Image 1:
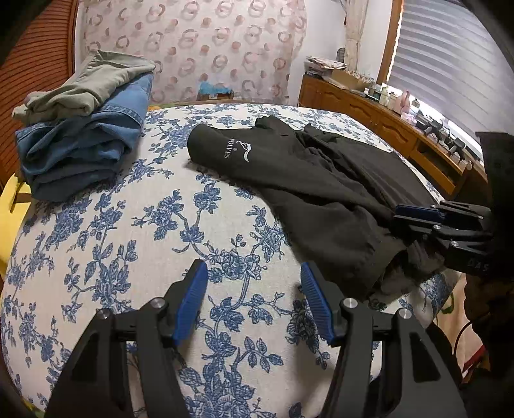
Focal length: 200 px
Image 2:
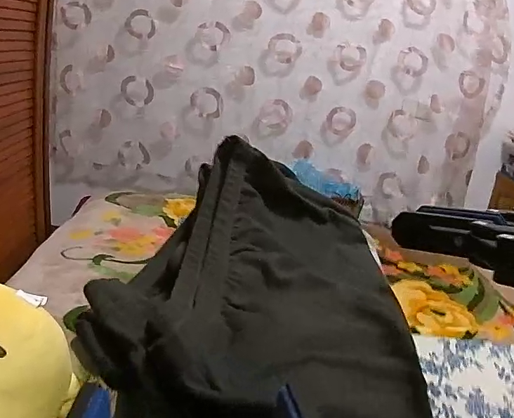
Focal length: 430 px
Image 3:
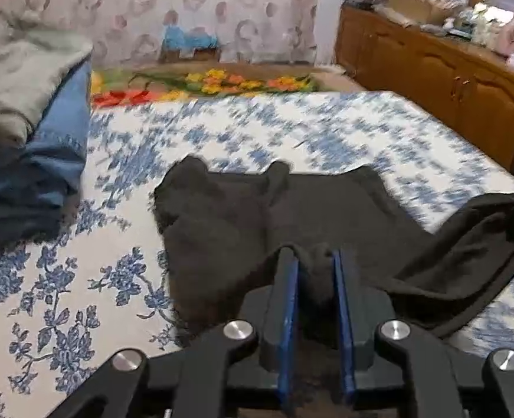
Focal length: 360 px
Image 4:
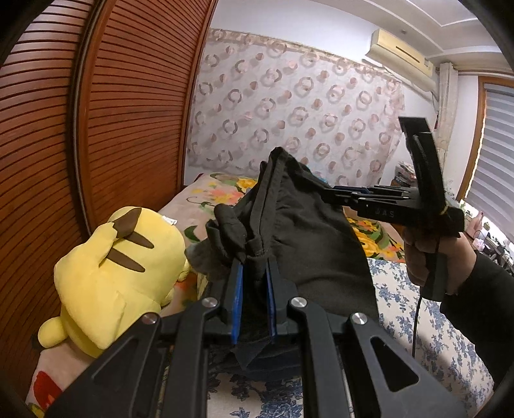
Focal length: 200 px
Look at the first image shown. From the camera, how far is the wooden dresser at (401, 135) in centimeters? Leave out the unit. 100.8
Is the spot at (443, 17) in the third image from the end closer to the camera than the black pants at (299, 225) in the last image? No
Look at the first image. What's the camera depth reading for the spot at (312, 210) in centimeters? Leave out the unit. 15.7
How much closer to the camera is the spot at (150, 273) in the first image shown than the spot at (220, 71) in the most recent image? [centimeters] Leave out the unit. 145.3
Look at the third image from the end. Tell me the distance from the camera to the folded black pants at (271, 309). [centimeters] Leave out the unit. 19.7
